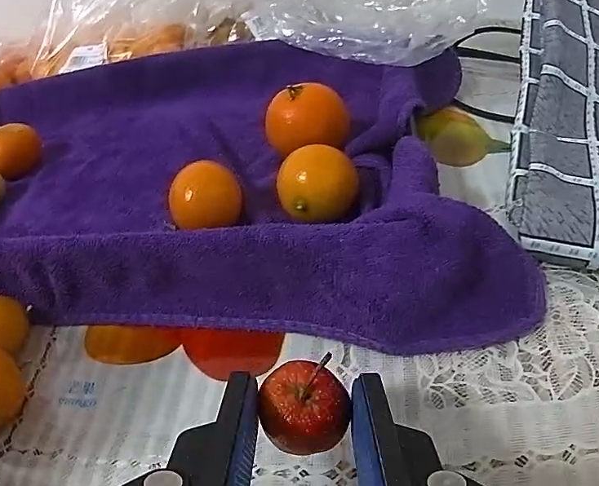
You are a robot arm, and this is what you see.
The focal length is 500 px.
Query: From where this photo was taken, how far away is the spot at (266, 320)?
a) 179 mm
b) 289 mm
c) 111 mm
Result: a) 179 mm
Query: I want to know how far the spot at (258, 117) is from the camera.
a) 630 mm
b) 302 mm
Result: b) 302 mm
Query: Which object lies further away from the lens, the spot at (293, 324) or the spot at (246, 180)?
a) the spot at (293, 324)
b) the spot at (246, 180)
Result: b) the spot at (246, 180)
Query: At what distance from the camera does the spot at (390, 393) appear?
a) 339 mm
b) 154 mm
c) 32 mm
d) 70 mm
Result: b) 154 mm
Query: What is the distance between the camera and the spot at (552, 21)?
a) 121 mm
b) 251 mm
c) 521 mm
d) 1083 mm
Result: b) 251 mm
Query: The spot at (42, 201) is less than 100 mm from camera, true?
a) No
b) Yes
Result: a) No
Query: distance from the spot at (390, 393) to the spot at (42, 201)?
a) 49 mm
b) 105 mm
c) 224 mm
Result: c) 224 mm
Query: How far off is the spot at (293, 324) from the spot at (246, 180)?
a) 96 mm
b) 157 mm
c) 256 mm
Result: a) 96 mm
